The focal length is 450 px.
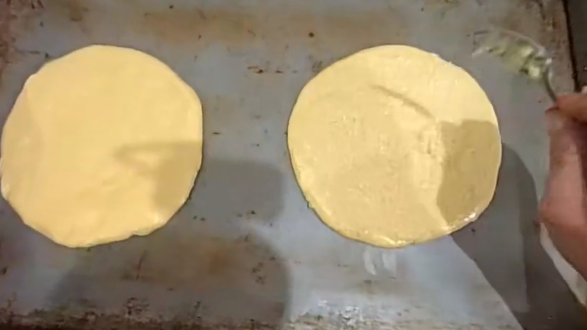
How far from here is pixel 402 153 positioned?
0.455 meters

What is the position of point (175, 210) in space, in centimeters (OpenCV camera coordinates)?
(-11.8, 4.5, 44.8)

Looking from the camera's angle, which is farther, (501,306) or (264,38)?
(264,38)

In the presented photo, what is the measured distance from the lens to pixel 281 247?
1.470 ft

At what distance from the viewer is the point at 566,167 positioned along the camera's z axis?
0.950 feet

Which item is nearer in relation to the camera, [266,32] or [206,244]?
[206,244]

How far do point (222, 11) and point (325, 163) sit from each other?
0.213 m

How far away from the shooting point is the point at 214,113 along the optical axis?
474 millimetres

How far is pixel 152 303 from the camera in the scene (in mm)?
438

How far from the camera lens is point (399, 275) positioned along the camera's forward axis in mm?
446

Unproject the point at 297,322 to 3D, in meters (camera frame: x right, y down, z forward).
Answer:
(0.003, 0.148, 0.432)

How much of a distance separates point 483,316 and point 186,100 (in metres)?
0.362

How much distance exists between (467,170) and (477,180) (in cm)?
1.3

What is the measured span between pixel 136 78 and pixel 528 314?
454mm

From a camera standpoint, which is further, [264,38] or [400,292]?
[264,38]

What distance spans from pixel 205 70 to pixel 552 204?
34.8 centimetres

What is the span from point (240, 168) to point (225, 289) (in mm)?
120

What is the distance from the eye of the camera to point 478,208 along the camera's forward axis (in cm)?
44.9

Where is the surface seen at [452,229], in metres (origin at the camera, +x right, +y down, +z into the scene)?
(0.150, 0.061, 0.438)

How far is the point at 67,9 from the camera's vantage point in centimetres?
50.2

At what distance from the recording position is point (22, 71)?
49.1 centimetres
